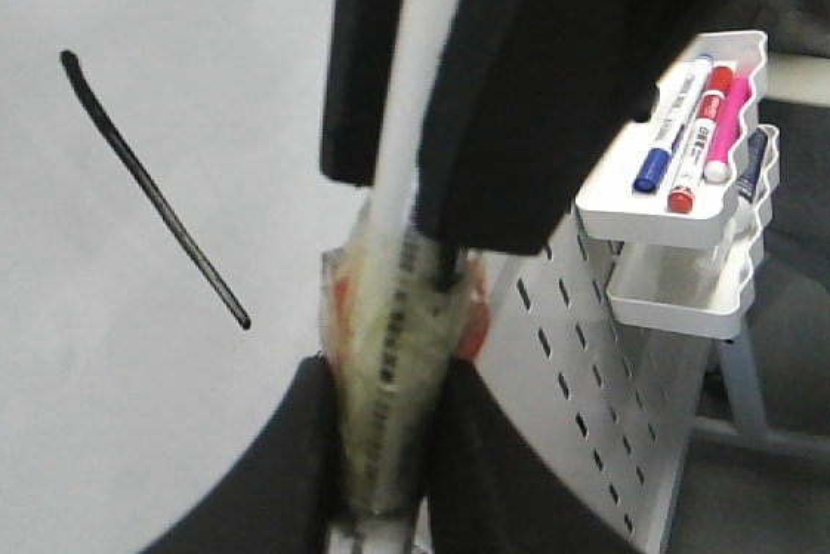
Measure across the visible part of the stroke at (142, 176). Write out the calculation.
Actual size ≈ 9.9 cm
Opposite edges: (61, 53), (245, 330)
Size in pixels = sqrt((245 - 61)^2 + (330 - 53)^2) = 333 px
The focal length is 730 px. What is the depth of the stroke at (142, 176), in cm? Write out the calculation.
Distance from the camera = focal length * actual size / size in pixels = 730 * 9.9 / 333 = 21.7 cm
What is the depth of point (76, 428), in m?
0.188
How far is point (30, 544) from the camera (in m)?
0.179
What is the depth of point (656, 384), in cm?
60.2
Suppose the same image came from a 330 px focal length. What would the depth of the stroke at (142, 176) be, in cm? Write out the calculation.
Distance from the camera = focal length * actual size / size in pixels = 330 * 9.9 / 333 = 9.8 cm
